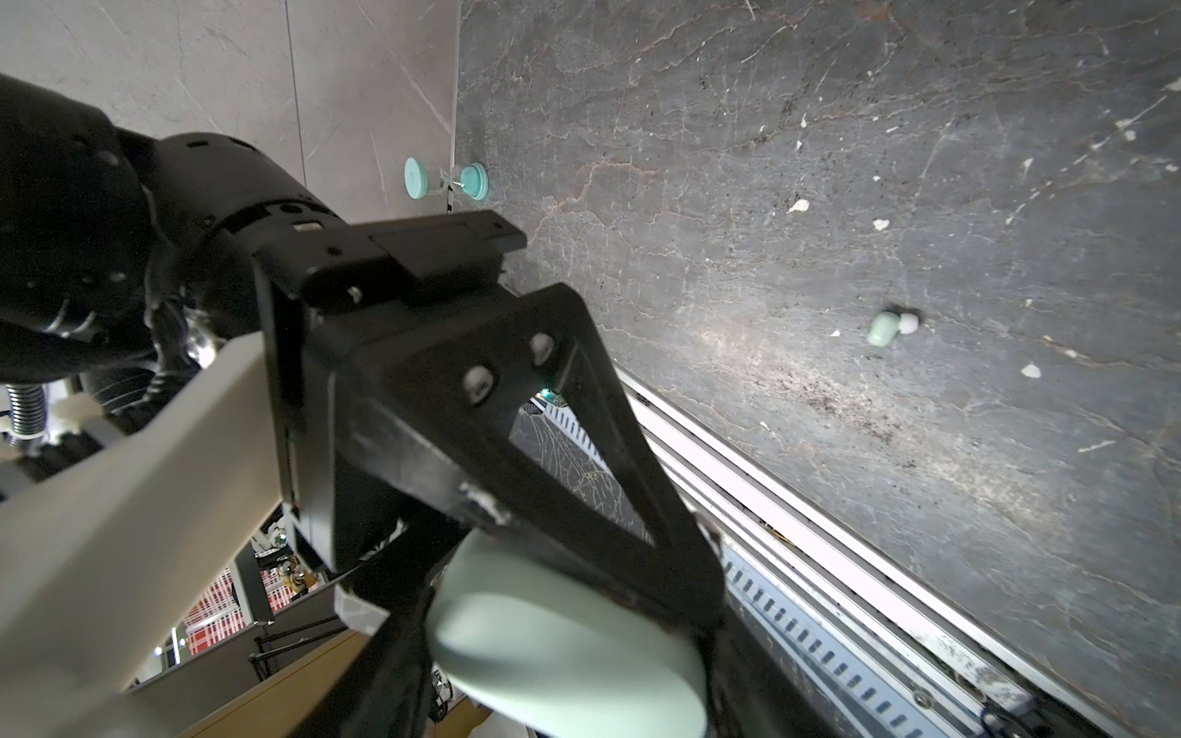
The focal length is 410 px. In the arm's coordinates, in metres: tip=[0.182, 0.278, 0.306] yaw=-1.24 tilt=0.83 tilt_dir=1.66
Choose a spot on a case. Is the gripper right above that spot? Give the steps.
Case: pixel (561, 644)
Where the gripper would land: (561, 606)
Gap right in the picture: about 0.012 m
Gap up in the picture: about 0.007 m, ignoring height (the point only appears below the landing spot because of the viewpoint)
Picture right, in the arm's axes = (cos(yaw), sin(yaw)) = (cos(-1.24), sin(-1.24)) = (0.325, -0.946)
Picture up, in the arm's axes = (-sin(yaw), cos(yaw)) = (0.946, 0.325)
Move = gap right * picture right + gap up * picture up = 0.012 * (0.325, -0.946) + 0.007 * (0.946, 0.325) = (0.011, -0.009) m
Target = tip + move = (0.182, 0.278) + (0.011, -0.009) = (0.193, 0.269) m
Distance to move = sqrt(0.011^2 + (-0.009)^2) = 0.014 m
Lined up (within 0.02 m)? 0.014 < 0.02, so yes
